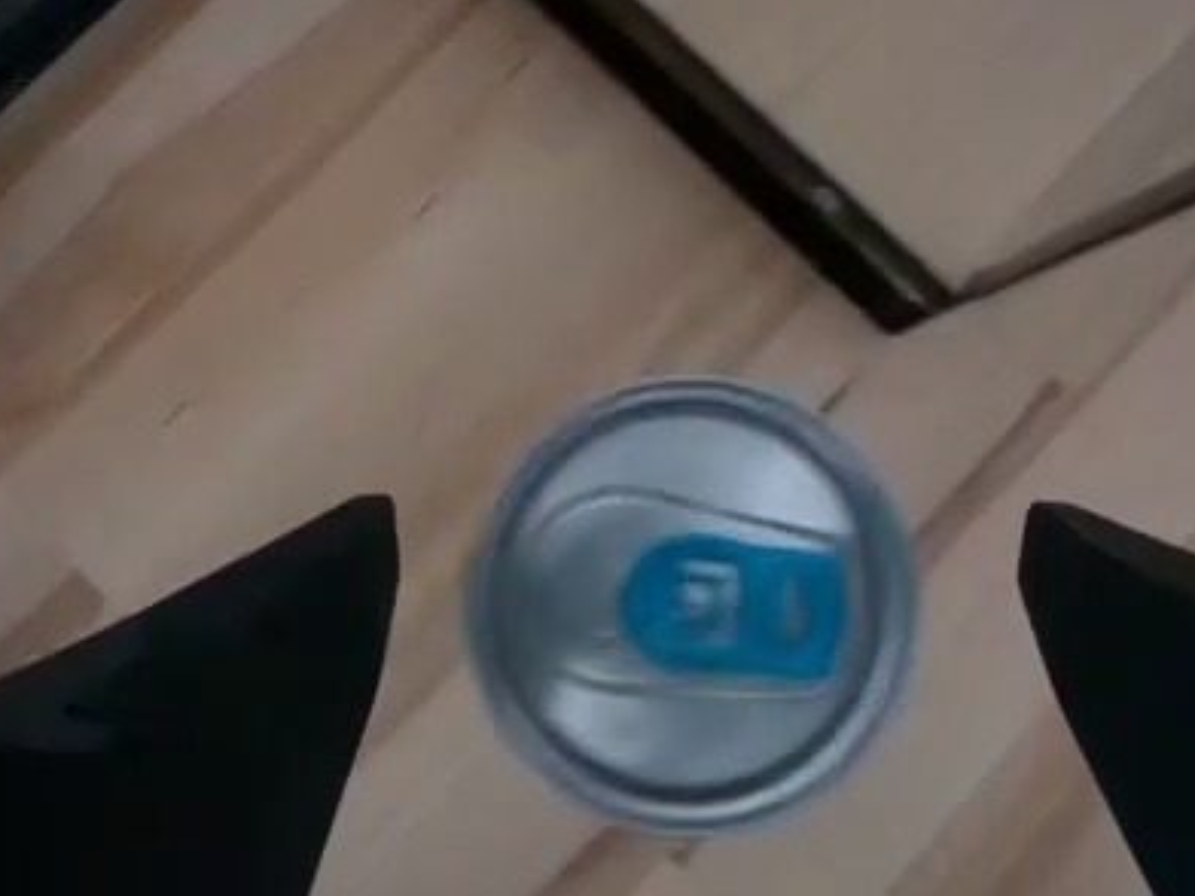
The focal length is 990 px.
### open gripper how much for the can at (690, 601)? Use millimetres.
51 millimetres

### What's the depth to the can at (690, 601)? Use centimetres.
10.9 centimetres

